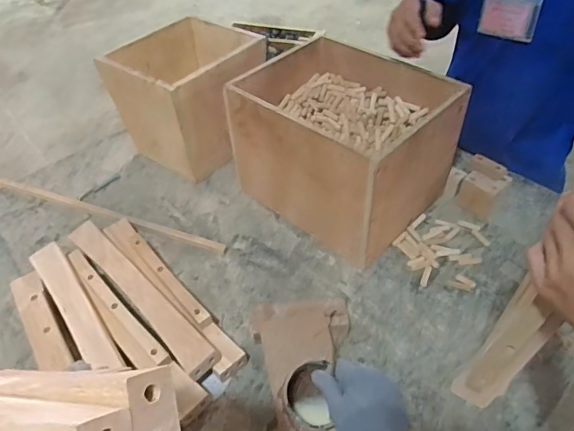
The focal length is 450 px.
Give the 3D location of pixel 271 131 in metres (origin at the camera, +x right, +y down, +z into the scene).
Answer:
(-0.026, -0.139, 0.749)

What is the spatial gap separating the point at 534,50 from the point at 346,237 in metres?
0.467

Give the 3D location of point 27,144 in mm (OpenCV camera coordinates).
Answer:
(-1412, -385, 2463)

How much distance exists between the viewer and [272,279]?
30.49 inches

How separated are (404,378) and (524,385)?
16.4 centimetres

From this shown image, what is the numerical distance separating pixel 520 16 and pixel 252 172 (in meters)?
0.539

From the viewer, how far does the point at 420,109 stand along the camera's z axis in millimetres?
811

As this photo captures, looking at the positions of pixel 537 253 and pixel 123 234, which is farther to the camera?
pixel 123 234

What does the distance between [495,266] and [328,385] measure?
0.419 metres

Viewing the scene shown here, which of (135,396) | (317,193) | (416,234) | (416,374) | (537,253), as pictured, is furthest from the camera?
(416,234)

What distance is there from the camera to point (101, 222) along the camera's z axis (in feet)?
2.906

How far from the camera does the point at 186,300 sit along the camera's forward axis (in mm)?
699

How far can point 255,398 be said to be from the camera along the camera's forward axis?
0.637 m

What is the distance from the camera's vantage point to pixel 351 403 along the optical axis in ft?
1.556

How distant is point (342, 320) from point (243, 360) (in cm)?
15.8

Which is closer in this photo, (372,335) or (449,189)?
(372,335)

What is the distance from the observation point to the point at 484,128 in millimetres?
918

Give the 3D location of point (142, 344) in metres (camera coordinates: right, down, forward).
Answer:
(-0.207, 0.184, 0.648)

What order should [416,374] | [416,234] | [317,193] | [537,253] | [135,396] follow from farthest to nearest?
[416,234] → [317,193] → [416,374] → [537,253] → [135,396]

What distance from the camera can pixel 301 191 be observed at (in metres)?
0.771

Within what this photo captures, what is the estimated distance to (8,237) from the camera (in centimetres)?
88.7

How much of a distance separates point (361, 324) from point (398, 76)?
0.454 meters

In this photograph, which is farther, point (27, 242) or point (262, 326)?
point (27, 242)
